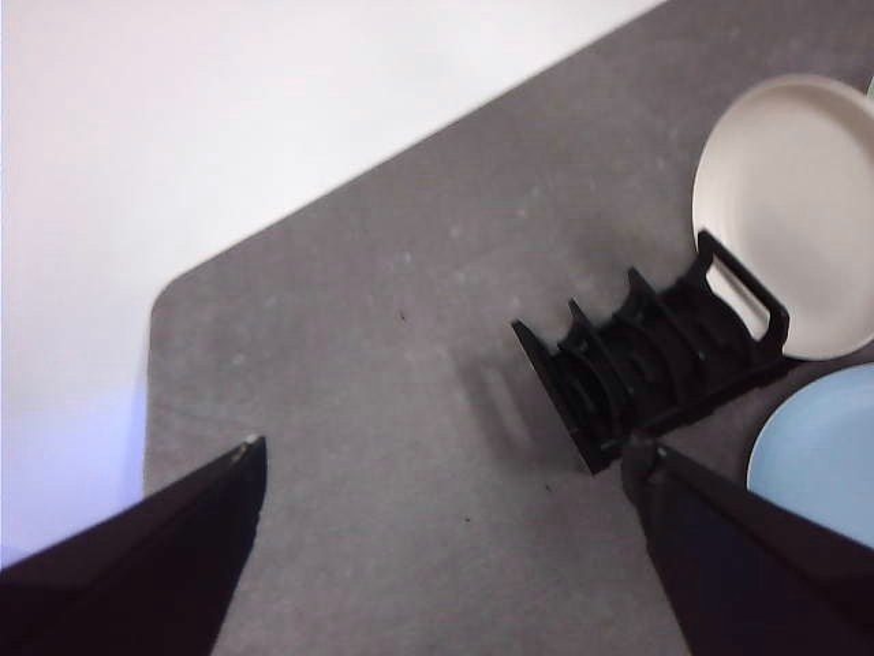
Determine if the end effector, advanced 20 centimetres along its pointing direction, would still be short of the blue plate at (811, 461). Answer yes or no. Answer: Yes.
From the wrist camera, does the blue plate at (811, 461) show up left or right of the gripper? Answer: Right!
